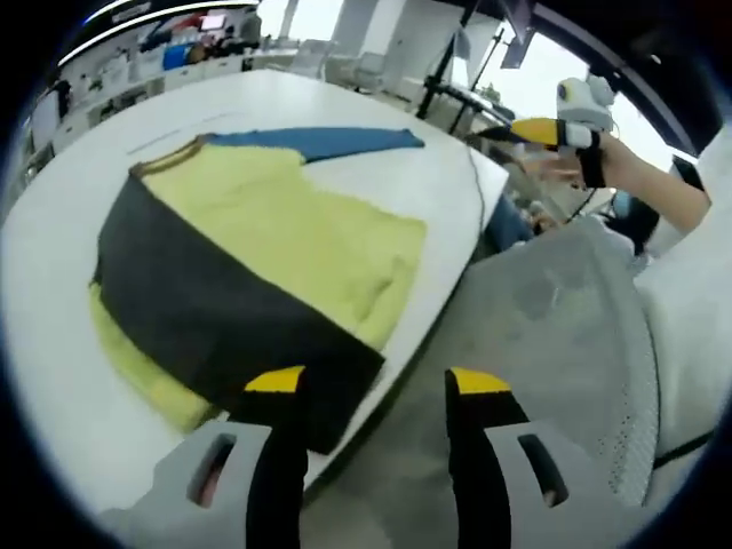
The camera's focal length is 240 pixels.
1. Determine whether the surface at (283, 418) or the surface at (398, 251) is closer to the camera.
The surface at (283, 418)
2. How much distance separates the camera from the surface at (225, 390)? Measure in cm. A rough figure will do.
12 cm
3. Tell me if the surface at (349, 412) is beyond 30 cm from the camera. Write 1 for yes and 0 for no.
0
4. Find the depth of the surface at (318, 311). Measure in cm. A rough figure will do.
16 cm
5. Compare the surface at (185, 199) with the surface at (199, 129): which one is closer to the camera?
The surface at (185, 199)
